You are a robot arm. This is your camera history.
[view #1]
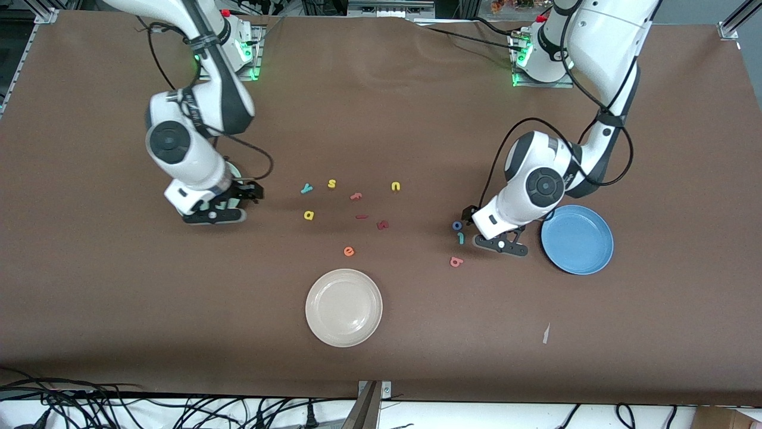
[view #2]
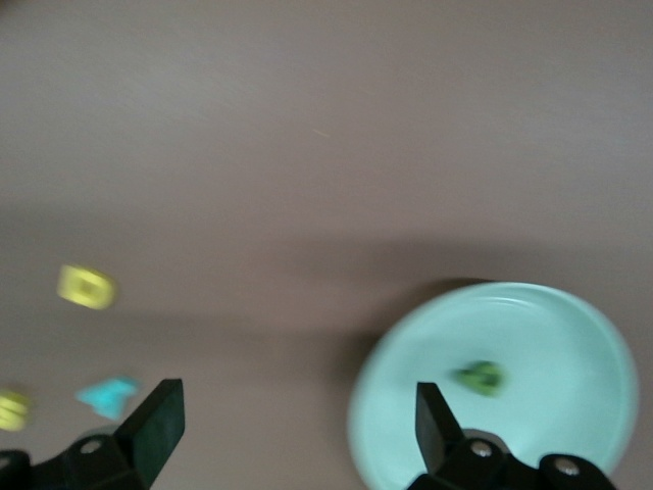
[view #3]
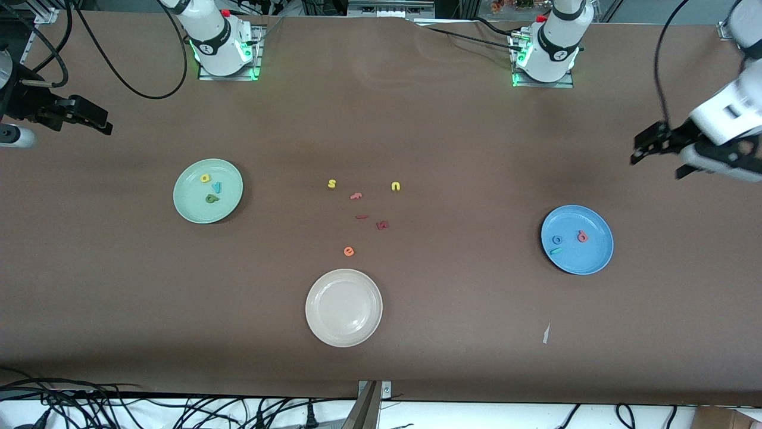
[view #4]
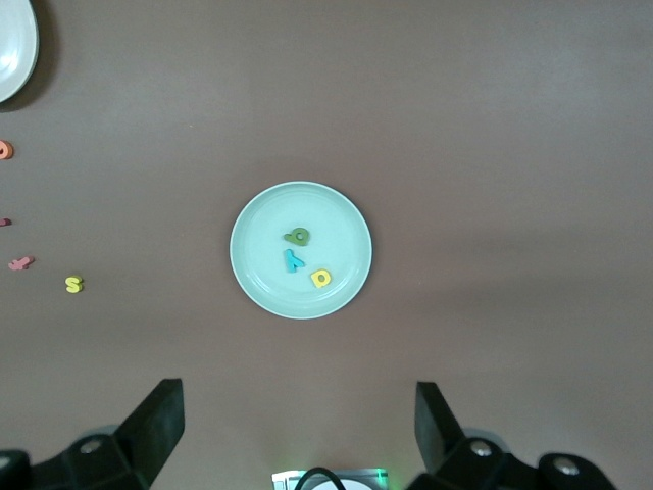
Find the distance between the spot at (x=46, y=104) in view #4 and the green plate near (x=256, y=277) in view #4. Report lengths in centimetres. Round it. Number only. 37
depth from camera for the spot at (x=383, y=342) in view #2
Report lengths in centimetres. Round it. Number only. 29
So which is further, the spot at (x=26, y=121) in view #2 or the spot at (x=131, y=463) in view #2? spot at (x=26, y=121) in view #2
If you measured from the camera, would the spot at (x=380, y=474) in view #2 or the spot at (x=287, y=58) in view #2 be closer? spot at (x=287, y=58) in view #2
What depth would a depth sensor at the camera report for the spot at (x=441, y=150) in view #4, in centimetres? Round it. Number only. 54
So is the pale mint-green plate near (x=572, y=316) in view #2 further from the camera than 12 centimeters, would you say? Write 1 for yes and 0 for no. 1
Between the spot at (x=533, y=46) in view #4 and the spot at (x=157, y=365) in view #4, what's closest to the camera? spot at (x=533, y=46) in view #4
